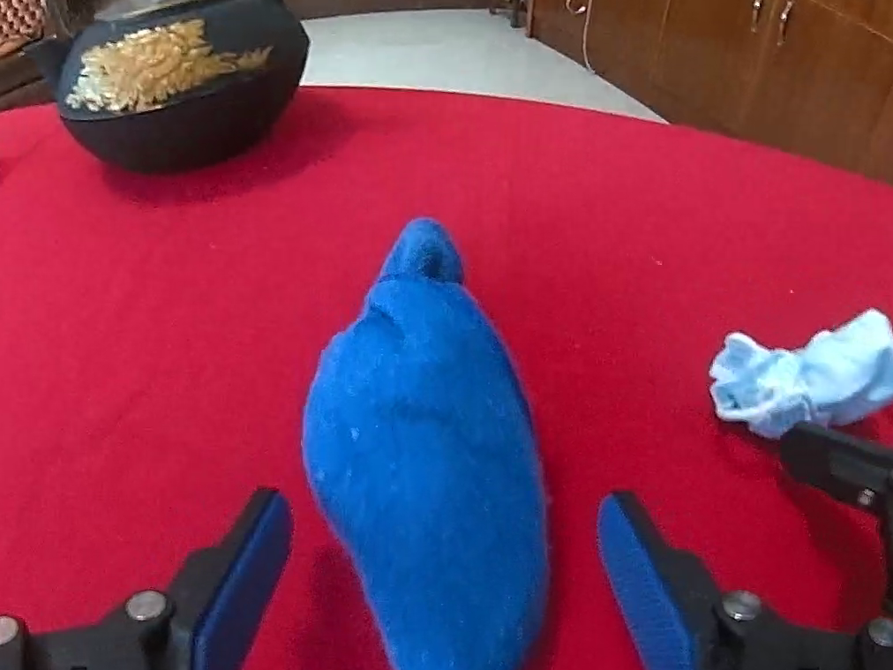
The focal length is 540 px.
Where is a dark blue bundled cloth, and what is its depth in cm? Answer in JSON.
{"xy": [430, 463], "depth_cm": 10.4}
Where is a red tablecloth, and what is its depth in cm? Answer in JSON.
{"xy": [103, 329], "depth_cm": 17.7}
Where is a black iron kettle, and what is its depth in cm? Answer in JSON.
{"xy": [183, 82], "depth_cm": 20.3}
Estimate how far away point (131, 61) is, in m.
0.19
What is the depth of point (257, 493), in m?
0.11
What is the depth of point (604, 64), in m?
1.59
